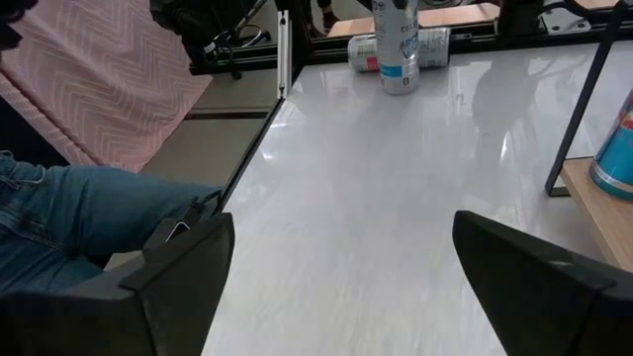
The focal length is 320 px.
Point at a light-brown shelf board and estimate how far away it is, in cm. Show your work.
Location: (607, 212)
Endpoints: (589, 221), (625, 202)
Size in the image = √((625 − 589)² + (221 − 202)²) = 41 px
Physical size ≈ 3.1 cm
Depth = focal length × physical size ÷ size in the image = 320 × 3.1 ÷ 41 = 24.2 cm
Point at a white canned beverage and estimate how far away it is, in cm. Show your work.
Location: (403, 33)
Endpoints: (376, 47), (418, 46)
Size in the image = √((418 − 376)² + (47 − 46)²) = 42 px
Physical size ≈ 5.8 cm
Depth = focal length × physical size ÷ size in the image = 320 × 5.8 ÷ 42 = 44.2 cm
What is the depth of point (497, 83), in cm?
45.5
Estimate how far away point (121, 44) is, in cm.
187.4
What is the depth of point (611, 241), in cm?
23.3
